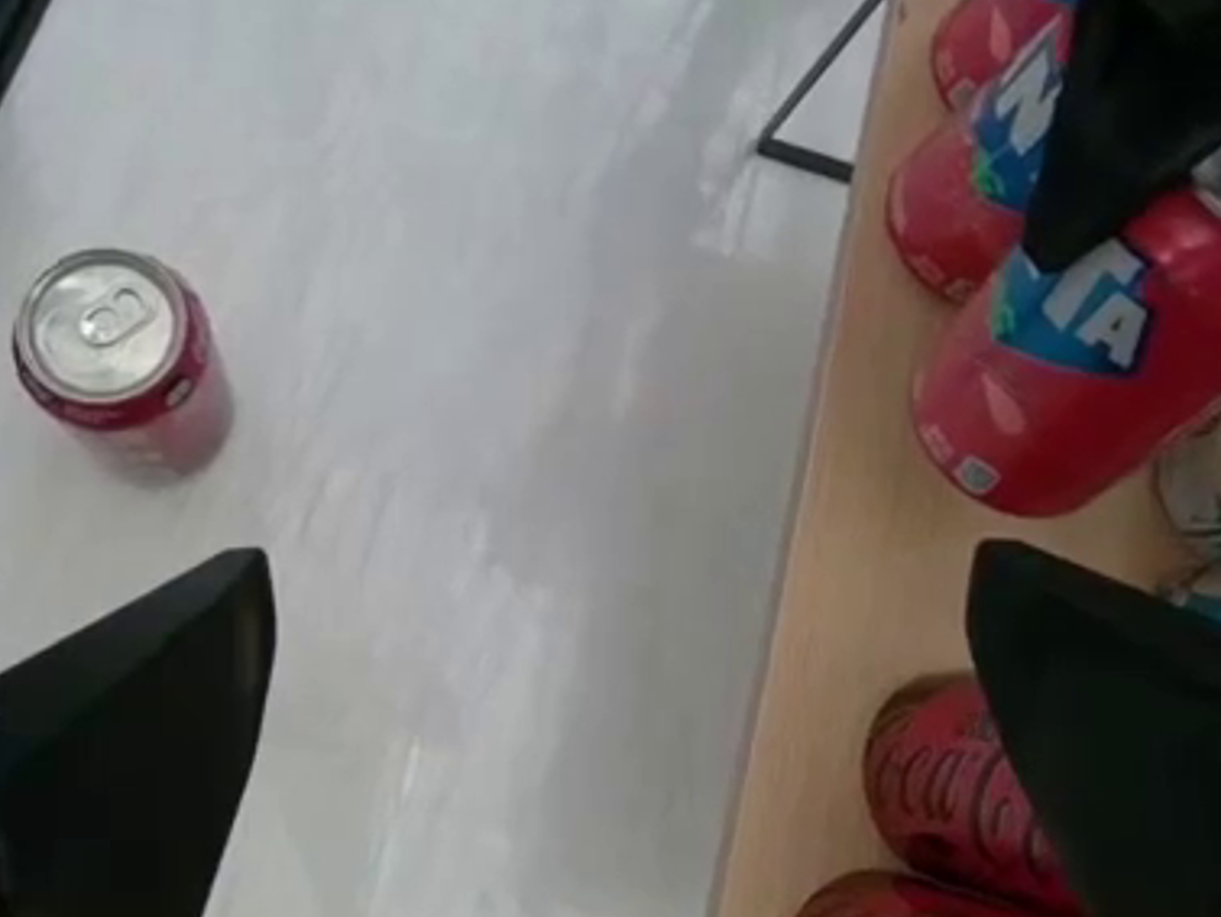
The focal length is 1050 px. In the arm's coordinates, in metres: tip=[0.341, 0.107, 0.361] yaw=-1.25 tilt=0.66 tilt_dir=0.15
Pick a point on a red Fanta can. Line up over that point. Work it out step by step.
Red Fanta can: at (1109, 325)
Going straight down, the gripper lands at: (427, 713)
Error right in the picture: about 0.142 m
Error up in the picture: about 0.080 m
Picture right, in the arm's axes = (cos(yaw), sin(yaw)) = (cos(-1.25), sin(-1.25)) = (0.315, -0.949)
Picture up, in the arm's axes = (-sin(yaw), cos(yaw)) = (0.949, 0.315)
Move = error right * picture right + error up * picture up = 0.142 * (0.315, -0.949) + 0.080 * (0.949, 0.315) = (0.121, -0.110) m
New position = tip + move = (0.341, 0.107) + (0.121, -0.110) = (0.462, -0.003) m
Length of the move = sqrt(0.121^2 + (-0.110)^2) = 0.164 m
Already lined up (within 0.02 m)? 0.164 >= 0.02, so no
